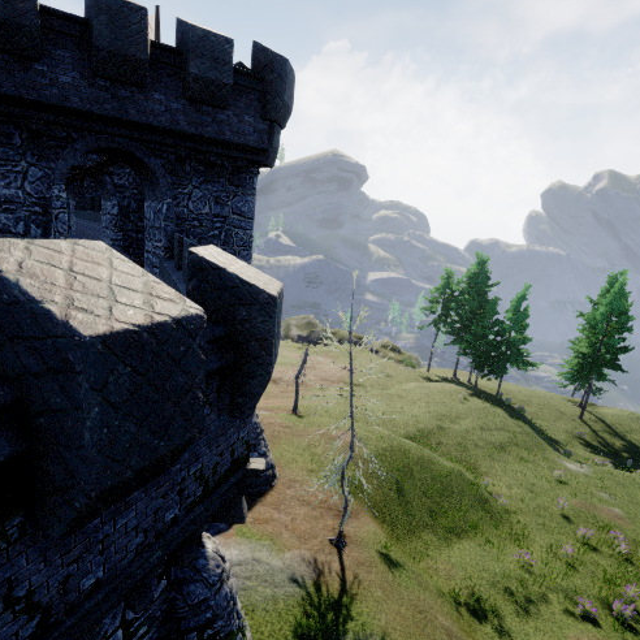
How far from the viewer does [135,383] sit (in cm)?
312

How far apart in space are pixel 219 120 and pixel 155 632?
44.4 ft

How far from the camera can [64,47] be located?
10678 millimetres

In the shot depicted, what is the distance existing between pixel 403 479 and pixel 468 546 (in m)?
3.83

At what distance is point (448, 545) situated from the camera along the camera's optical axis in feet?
56.4

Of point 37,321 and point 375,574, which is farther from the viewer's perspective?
point 375,574

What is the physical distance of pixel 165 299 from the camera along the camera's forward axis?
3.67 meters

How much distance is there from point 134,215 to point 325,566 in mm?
17716

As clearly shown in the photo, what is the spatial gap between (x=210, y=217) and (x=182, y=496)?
11.2 m

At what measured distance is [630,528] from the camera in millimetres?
21361

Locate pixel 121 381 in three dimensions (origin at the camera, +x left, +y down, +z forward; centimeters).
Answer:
(149, 47, 298)

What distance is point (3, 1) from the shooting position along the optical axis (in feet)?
30.9

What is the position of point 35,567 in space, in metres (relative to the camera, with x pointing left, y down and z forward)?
(2.51, 2.19, 3.31)

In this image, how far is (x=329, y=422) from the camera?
23450mm

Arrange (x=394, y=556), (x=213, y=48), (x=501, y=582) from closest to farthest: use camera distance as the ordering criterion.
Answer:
(x=213, y=48)
(x=394, y=556)
(x=501, y=582)

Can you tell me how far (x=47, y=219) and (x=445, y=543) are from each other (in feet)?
61.7

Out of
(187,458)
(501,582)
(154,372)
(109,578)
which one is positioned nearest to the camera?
(154,372)

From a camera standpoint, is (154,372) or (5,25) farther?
(5,25)

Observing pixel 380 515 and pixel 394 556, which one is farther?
pixel 380 515

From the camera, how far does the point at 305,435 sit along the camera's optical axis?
21.7m

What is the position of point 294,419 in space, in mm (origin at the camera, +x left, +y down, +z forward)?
(1518, 5762, 23456)

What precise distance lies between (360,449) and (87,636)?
17527 mm

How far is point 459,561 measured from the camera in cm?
1632
